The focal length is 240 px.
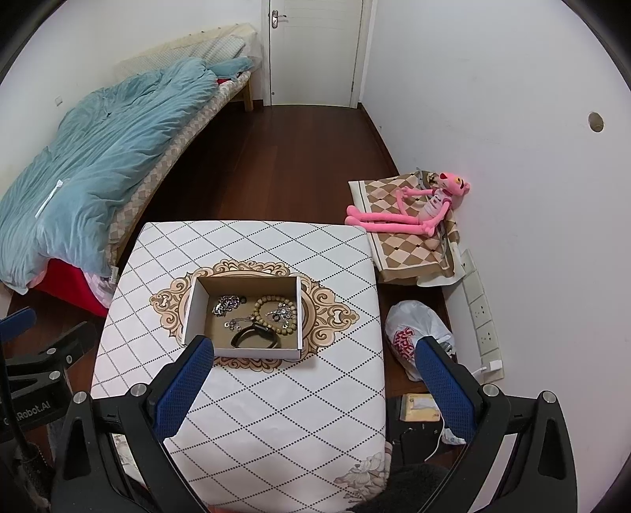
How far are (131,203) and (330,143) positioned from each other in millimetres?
1396

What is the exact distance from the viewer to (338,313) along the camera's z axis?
1.407ft

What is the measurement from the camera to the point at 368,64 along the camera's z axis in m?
1.595

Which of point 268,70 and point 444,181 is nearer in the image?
point 444,181

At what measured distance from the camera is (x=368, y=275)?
47.6cm

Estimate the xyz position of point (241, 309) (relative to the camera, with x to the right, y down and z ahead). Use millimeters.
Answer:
(-131, 74, 421)

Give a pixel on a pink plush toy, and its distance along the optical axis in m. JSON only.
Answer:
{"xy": [434, 206], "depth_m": 0.757}

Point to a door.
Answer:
(315,47)

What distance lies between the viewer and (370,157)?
4.973 ft

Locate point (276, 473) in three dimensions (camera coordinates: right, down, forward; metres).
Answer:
(-0.058, 0.315, 0.272)

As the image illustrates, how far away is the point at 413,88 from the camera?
0.940 meters

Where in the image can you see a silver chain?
(225, 305)

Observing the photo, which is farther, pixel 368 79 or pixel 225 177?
pixel 368 79

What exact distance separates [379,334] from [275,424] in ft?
0.768

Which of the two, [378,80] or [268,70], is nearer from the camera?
[378,80]

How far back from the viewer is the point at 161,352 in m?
0.362

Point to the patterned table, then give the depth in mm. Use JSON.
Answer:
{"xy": [284, 402], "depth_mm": 340}

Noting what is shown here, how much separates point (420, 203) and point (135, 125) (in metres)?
1.197

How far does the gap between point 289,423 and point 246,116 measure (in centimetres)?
229.4

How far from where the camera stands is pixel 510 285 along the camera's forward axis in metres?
0.498

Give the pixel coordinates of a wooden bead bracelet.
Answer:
(260, 305)

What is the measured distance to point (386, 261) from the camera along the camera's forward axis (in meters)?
0.782

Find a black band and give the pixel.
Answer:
(252, 336)
